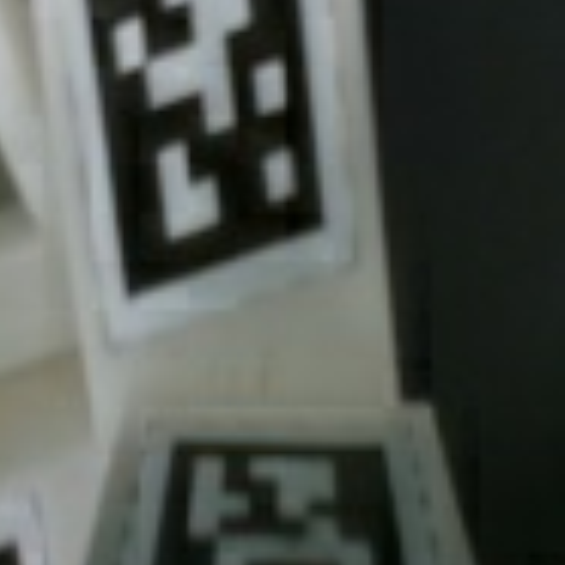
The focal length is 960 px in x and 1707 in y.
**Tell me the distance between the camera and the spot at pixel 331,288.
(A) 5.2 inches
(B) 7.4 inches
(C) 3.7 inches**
(C) 3.7 inches

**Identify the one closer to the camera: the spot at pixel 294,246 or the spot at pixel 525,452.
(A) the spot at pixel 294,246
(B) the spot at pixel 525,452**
(A) the spot at pixel 294,246

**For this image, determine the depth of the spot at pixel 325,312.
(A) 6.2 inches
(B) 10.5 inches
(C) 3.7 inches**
(C) 3.7 inches

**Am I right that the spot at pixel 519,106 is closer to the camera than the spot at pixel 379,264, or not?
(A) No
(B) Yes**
(A) No

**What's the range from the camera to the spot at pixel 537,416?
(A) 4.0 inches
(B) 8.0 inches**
(B) 8.0 inches

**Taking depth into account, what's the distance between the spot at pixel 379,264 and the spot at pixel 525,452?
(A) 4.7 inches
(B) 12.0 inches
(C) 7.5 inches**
(A) 4.7 inches

